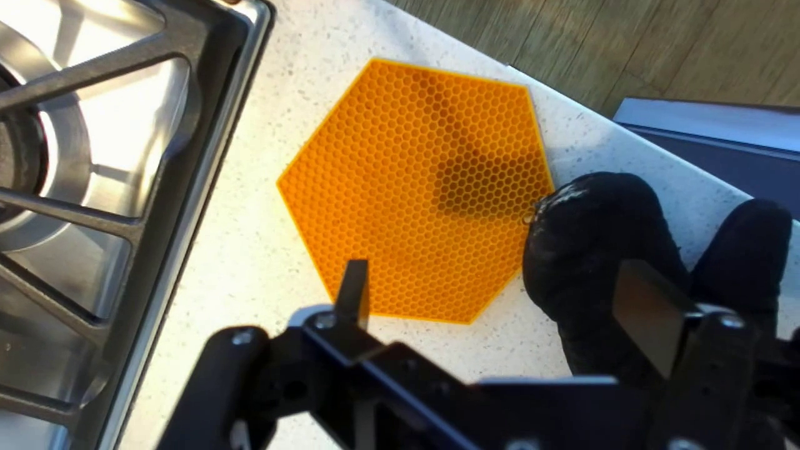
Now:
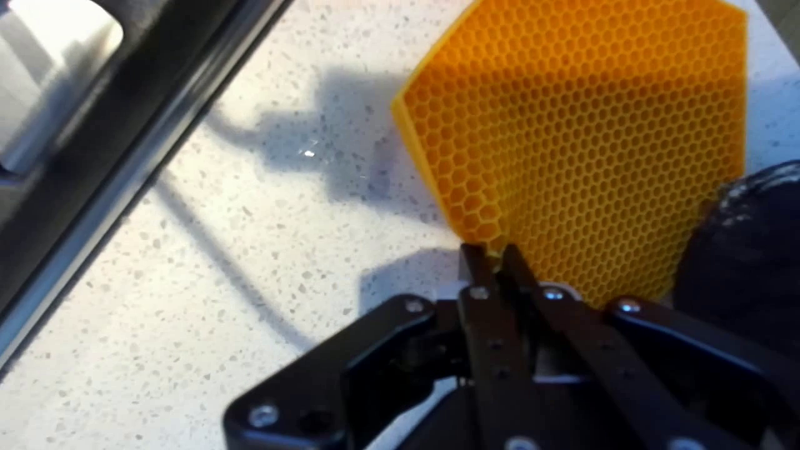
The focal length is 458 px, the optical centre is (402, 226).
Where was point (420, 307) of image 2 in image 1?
on the gripper
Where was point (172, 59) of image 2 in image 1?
[158, 245]
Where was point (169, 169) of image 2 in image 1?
[181, 284]
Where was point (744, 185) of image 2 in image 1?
[544, 204]
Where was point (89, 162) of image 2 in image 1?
[135, 304]
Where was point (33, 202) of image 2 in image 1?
[115, 331]
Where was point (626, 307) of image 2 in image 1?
on the gripper
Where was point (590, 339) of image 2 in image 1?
on the gripper
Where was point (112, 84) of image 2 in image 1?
[133, 268]
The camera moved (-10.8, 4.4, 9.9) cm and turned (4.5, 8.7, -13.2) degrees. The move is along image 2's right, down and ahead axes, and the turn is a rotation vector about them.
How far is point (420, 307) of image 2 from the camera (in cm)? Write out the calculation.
Match in image 1: it moves with the camera, so can't triangulate
Depth by eye ≈ 11.9 cm
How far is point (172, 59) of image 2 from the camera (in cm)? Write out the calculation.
Match in image 1: (158, 245)
Lens distortion: small
With the camera's turn undone = (158, 245) rotated by (-4.5, -8.7, 13.2) degrees = (58, 214)
Parallax in y = 214 − 59 = 155 px
Pixels from centre = 214 − 226 = -12 px
Depth = (focal length × move down − pixels from centre × move ahead) / parallax = (458 × 4.4 − (-12) × 9.9) / 155 = (2015.2 − (-118.8)) / 155 = 2134 / 155 = 13.8 cm
